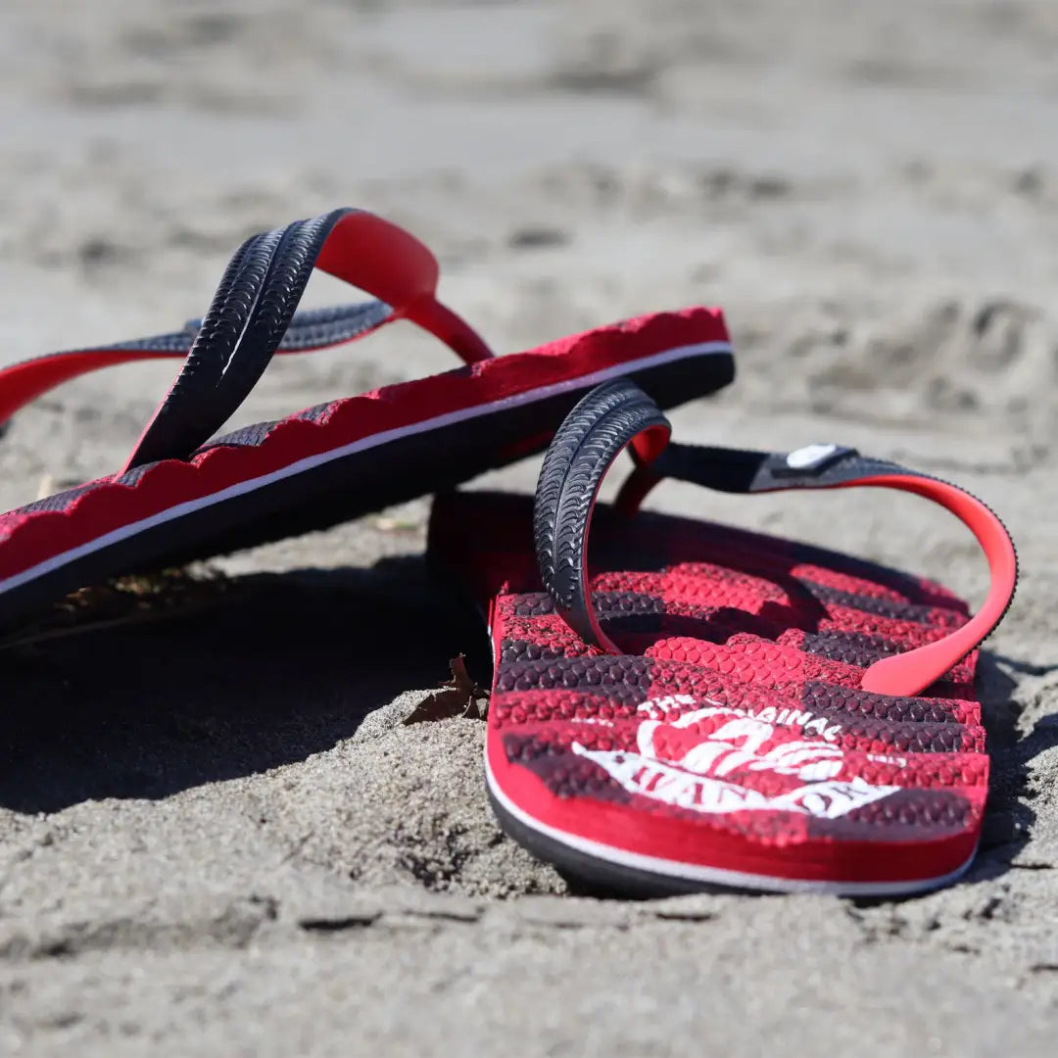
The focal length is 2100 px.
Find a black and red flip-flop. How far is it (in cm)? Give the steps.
Position in the image: (723, 676)
Edge pixels: (431, 524), (981, 807)
Size in pixels = sqrt((981 - 431)^2 + (807 - 524)^2) = 619 px
Real size: about 11.6 cm
Distance from the camera = focal length * real size / size in pixels = 2100 * 11.6 / 619 = 39.4 cm
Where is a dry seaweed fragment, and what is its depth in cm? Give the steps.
Position in the image: (453, 698)
Edge pixels: (405, 723), (480, 687)
Size in pixels = sqrt((480 - 405)^2 + (723 - 687)^2) = 83 px
Real size: about 1.7 cm
Distance from the camera = focal length * real size / size in pixels = 2100 * 1.7 / 83 = 43.0 cm
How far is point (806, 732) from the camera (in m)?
0.382
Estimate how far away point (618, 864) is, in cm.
35.3
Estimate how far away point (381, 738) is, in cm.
40.4
